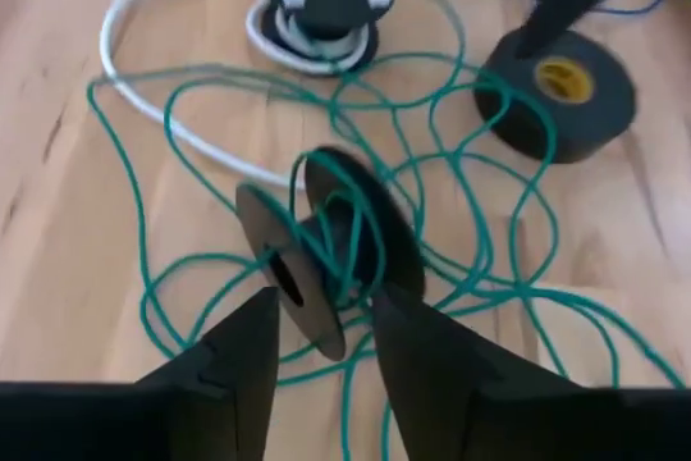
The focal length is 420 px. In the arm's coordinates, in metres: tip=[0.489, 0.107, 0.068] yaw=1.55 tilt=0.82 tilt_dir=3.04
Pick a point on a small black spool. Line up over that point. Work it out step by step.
Small black spool: pixel (325, 243)
Where the gripper would land: (309, 339)
Gap right in the image ≈ 0.003 m
Gap up in the image ≈ 0.024 m
Image right, in the arm's axes = (cos(yaw), sin(yaw)) = (cos(1.55), sin(1.55)) = (0.021, 1.000)
Image up, in the arm's axes = (-sin(yaw), cos(yaw)) = (-1.000, 0.021)
Move = gap right × image right + gap up × image up = 0.003 × (0.021, 1.000) + 0.024 × (-1.000, 0.021) = (-0.024, 0.004) m
Goal = tip + move = (0.489, 0.107) + (-0.024, 0.004) = (0.465, 0.111) m
Length of the move = √((-0.024)² + 0.004²) = 0.024 m
Lined up before moving (within 0.02 m)? 0.024 ≥ 0.02, so no
